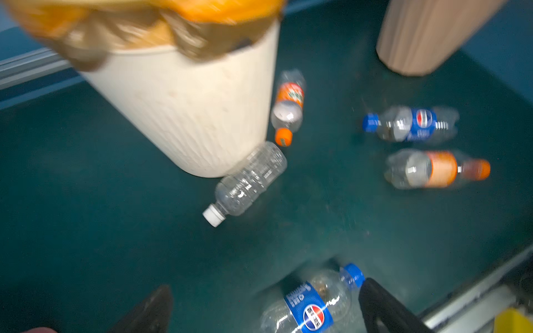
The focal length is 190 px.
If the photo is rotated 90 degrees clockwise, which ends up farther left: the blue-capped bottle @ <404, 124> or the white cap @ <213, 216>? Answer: the white cap
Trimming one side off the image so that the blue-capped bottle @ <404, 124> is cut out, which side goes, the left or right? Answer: right
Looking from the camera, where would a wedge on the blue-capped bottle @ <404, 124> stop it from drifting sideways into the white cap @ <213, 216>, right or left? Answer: left
